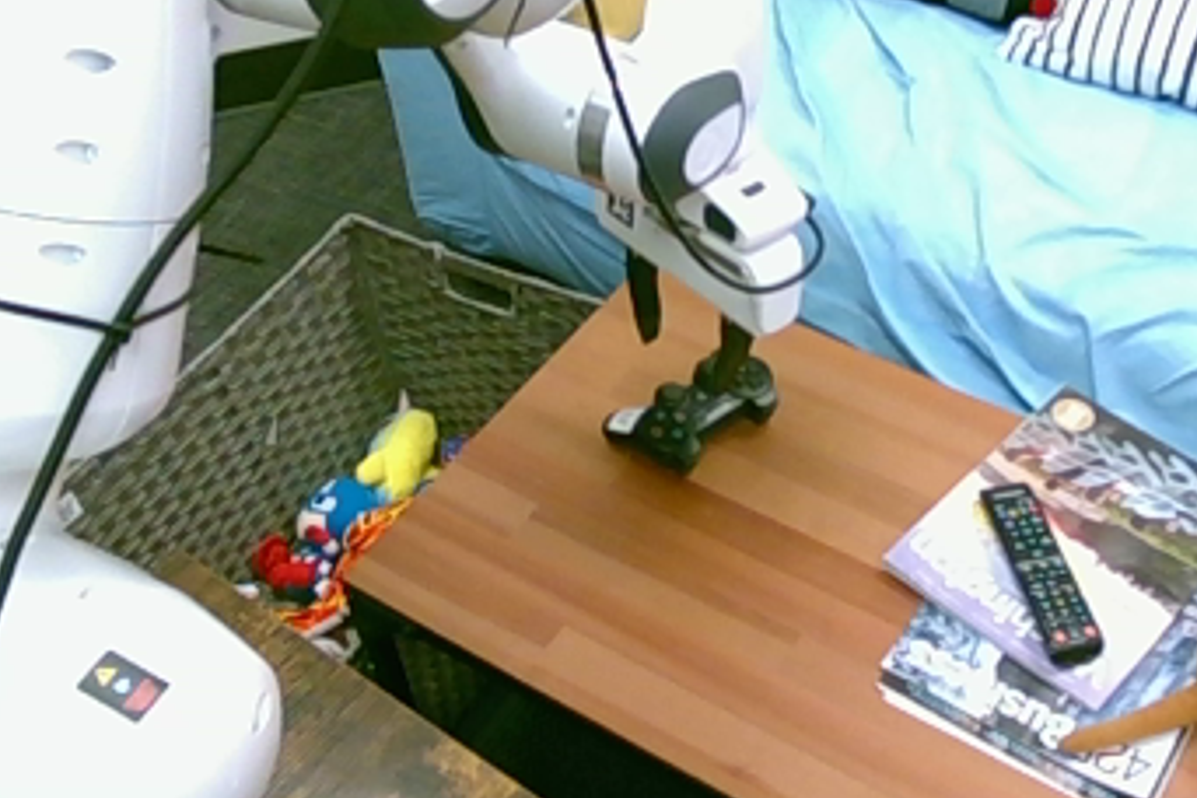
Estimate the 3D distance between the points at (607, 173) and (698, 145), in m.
0.062
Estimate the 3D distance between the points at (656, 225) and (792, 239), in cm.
12.2
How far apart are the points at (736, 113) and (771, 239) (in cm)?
11.6
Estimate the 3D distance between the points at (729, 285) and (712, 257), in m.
0.025
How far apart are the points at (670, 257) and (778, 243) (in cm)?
11.1
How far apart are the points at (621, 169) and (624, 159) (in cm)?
0.9
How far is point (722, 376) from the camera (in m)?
1.145
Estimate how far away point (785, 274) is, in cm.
104.5
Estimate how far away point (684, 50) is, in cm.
92.0
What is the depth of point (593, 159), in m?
0.922
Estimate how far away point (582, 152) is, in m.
0.923
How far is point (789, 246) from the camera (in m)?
1.040
